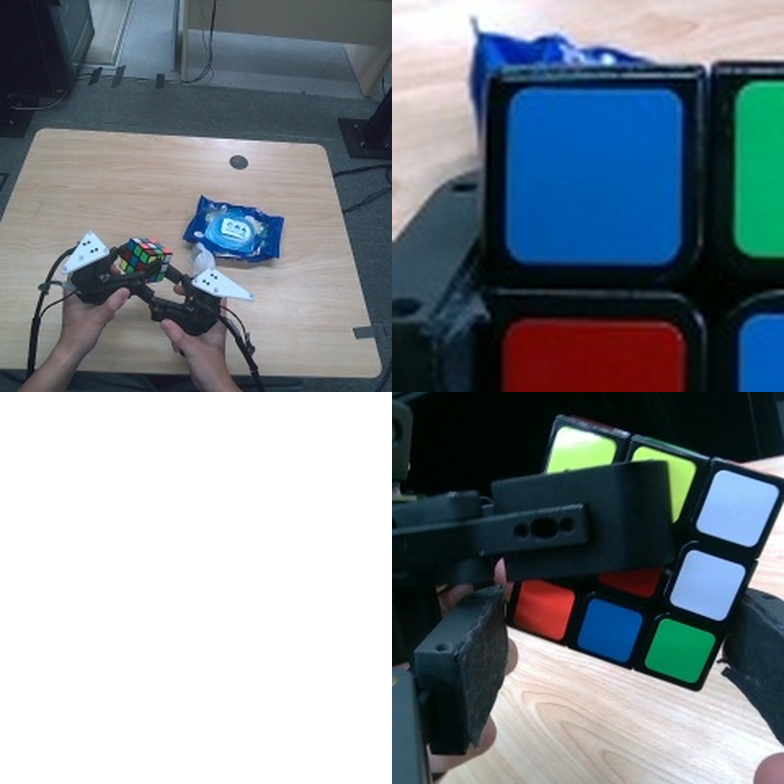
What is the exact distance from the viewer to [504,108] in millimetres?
85

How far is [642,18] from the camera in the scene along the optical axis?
47.7 centimetres

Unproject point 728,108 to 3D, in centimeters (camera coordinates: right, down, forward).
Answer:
(1.3, -0.8, 8.0)

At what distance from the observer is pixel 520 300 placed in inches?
3.27

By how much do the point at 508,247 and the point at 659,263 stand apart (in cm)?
1.4

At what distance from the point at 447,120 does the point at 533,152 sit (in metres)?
0.287

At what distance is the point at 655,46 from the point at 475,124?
13.7cm

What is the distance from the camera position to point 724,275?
8.0 centimetres

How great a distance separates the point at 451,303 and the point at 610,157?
1.9 cm

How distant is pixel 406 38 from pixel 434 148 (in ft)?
0.267

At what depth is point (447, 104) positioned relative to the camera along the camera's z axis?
0.376 meters

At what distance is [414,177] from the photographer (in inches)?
13.16

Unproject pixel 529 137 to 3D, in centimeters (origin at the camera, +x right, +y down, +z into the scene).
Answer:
(-0.5, -0.5, 8.4)

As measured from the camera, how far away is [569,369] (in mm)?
81

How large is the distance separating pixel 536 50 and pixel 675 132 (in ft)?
0.781

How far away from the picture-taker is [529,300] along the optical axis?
83 millimetres

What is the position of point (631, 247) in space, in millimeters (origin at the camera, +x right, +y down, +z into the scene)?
(4, 5, 82)

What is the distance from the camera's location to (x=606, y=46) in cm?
43.8
